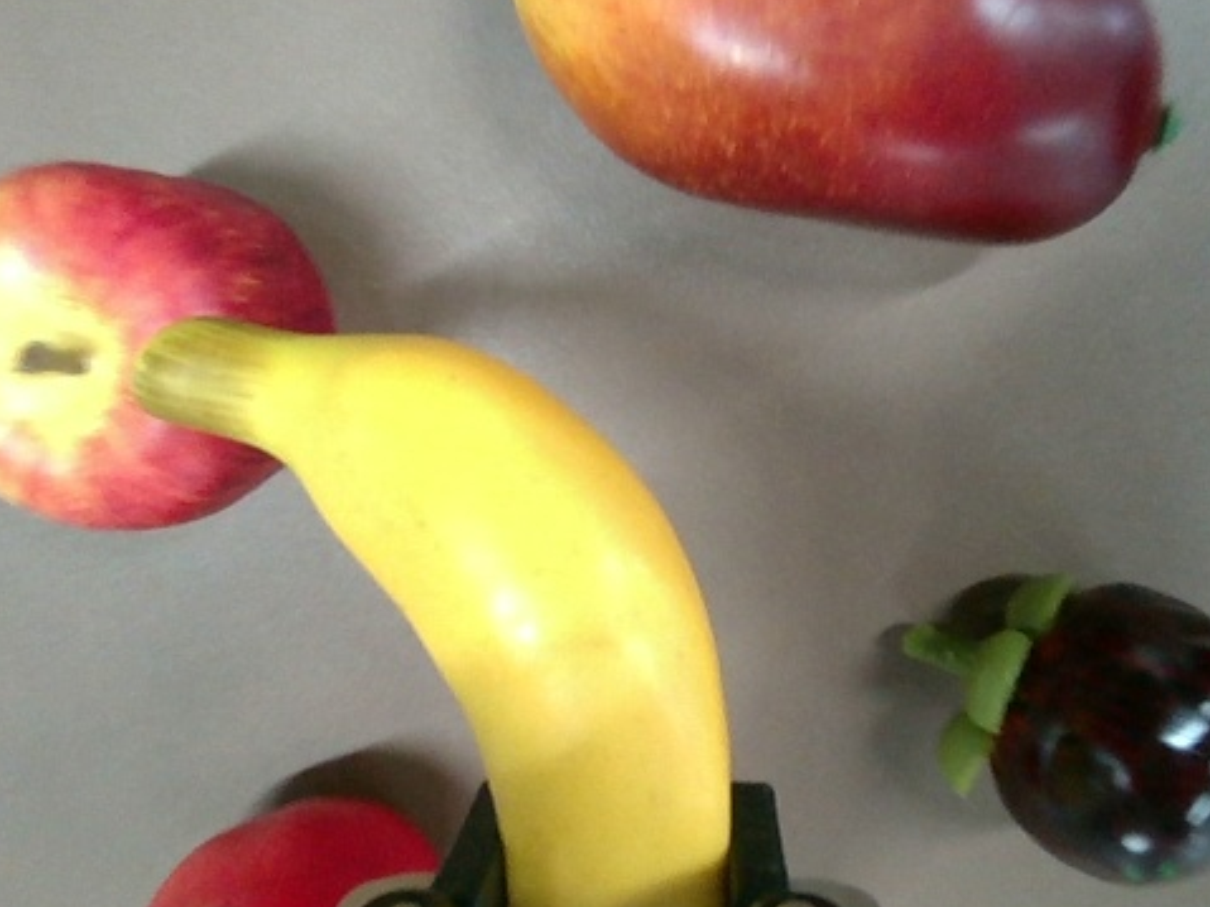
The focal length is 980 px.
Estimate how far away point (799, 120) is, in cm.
16.1
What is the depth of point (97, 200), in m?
0.168
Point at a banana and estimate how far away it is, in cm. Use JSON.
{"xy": [549, 620], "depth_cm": 12.9}
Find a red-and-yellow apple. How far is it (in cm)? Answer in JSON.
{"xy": [87, 339], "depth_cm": 17.0}
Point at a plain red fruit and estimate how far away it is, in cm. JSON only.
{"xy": [286, 867], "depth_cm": 21.6}
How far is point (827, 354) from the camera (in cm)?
22.3
